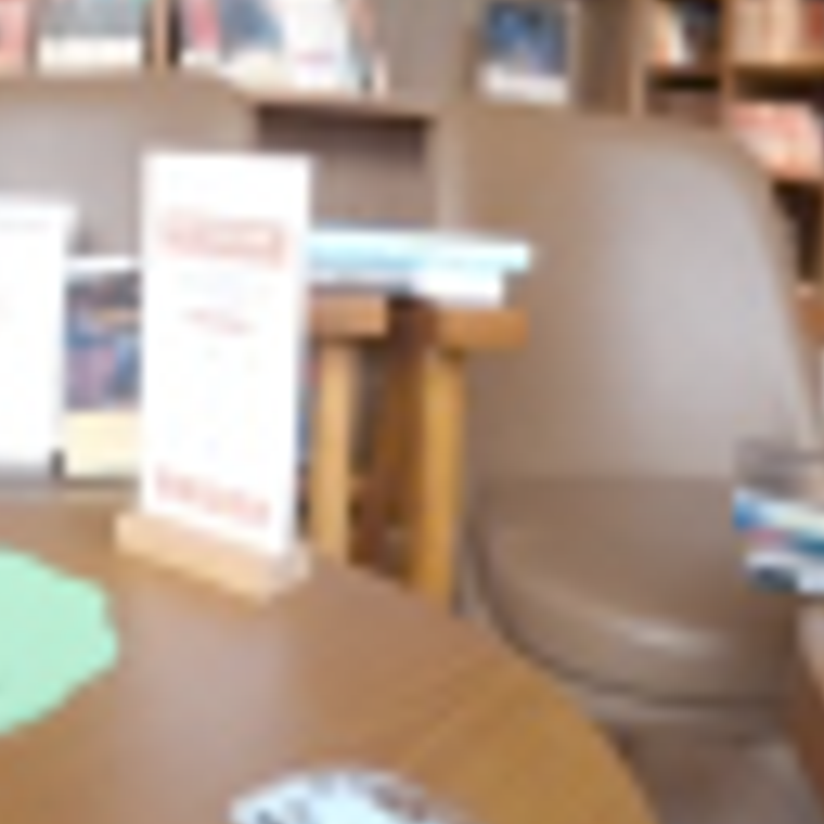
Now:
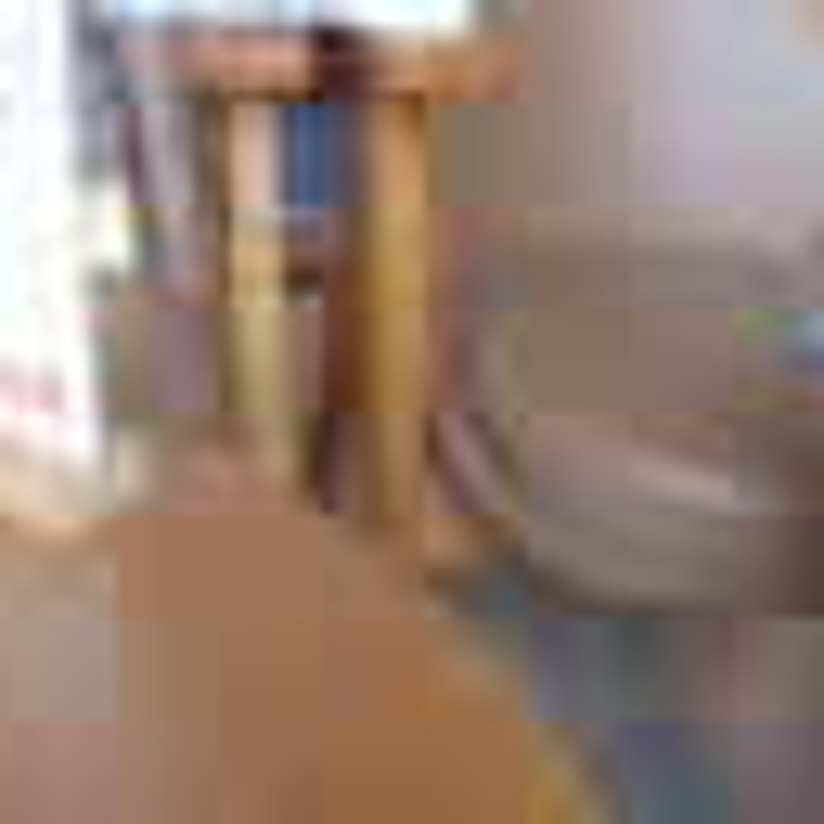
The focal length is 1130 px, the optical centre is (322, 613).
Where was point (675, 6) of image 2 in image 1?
[653, 279]
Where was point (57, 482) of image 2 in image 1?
[263, 566]
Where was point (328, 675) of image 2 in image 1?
[437, 668]
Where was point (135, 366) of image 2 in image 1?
hidden
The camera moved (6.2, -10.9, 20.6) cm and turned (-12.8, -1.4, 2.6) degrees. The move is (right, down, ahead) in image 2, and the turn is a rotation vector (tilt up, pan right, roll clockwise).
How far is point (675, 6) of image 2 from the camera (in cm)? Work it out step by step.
In image 1: (653, 279)
Lens distortion: too large to triangulate
Depth by eye ≈ 86.6 cm
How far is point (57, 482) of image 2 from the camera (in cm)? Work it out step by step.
In image 1: (263, 566)
Lens distortion: small
Without the rotation = (263, 566) rotated by (12.8, 1.4, -2.6) degrees = (281, 309)
Disparity in x = 281 − 57 = 224 px
Pixels from centre = 281 − 322 = -41 px
Depth = (focal length × move right − pixels from centre × move ahead) / disparity = (1130 × 6.2 − (-41) × 20.6) / 224 = (7006 − (-844.6)) / 224 = 7850.6 / 224 = 35.0 cm
